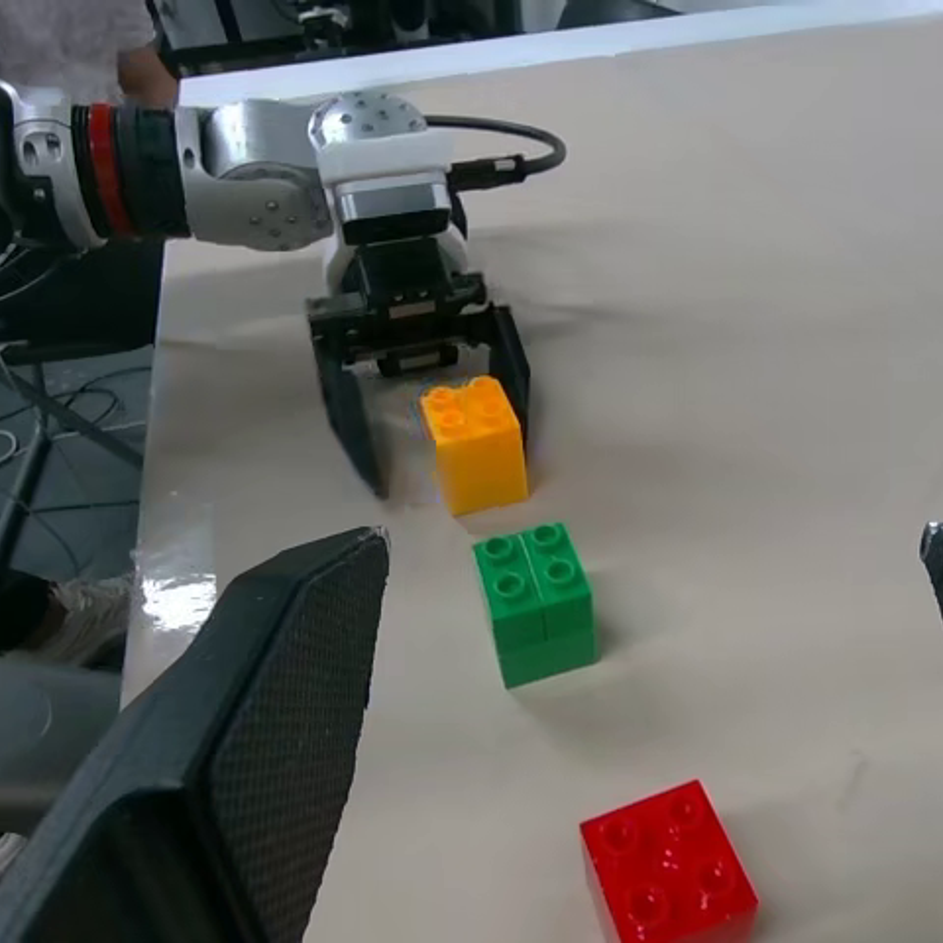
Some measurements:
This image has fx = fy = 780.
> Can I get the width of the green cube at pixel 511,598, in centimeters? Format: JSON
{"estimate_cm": 1.4}
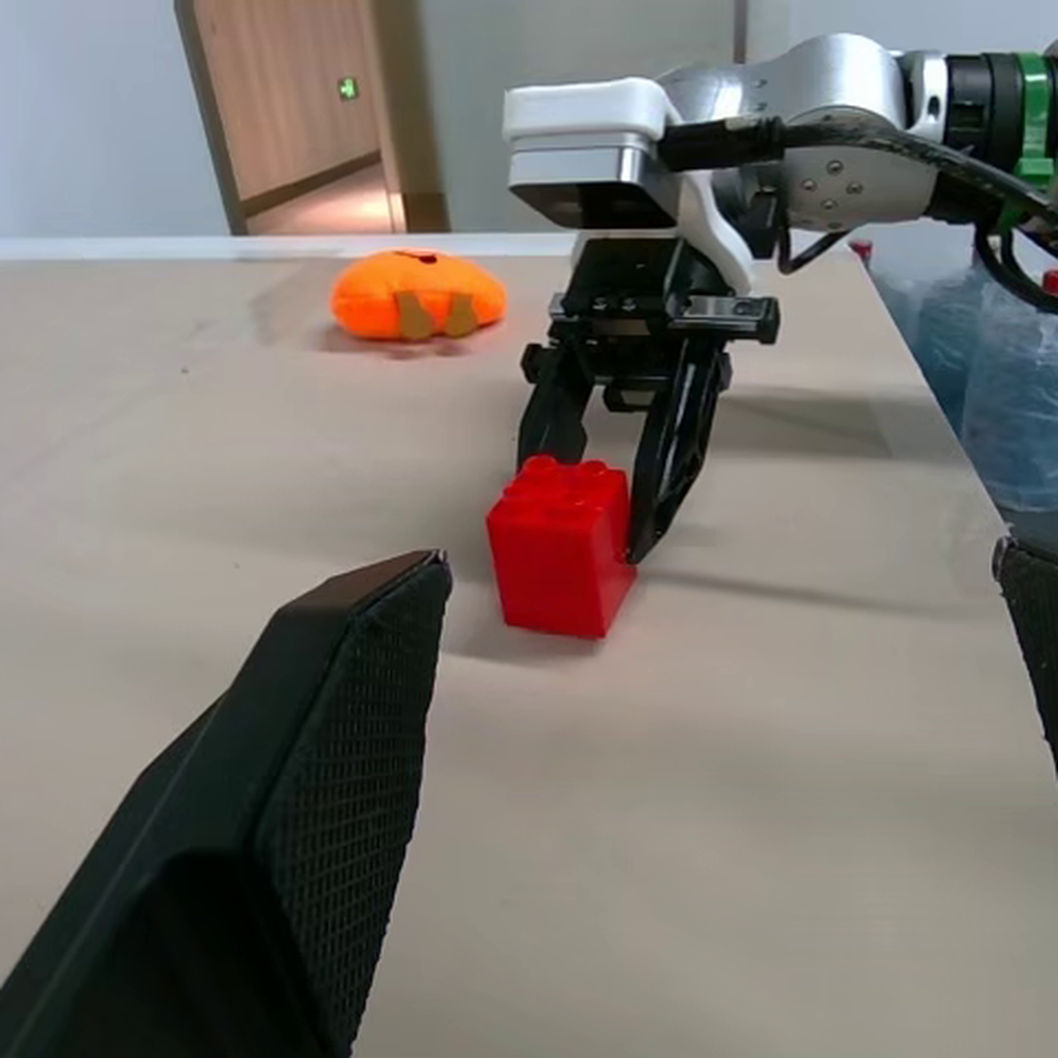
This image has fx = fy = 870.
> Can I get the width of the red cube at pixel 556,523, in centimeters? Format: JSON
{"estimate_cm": 3.8}
